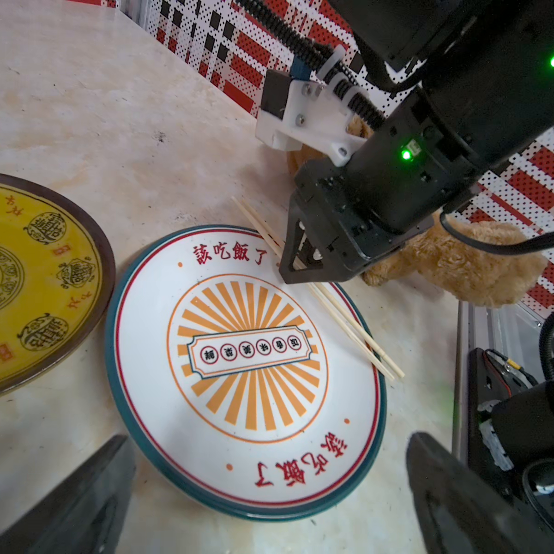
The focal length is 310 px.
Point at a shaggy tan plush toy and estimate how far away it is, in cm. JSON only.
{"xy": [487, 280], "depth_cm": 26.0}
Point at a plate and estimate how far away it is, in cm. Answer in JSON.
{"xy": [247, 387], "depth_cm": 20.6}
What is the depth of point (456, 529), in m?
0.070
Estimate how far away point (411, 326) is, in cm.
33.5
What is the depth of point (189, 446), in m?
0.165
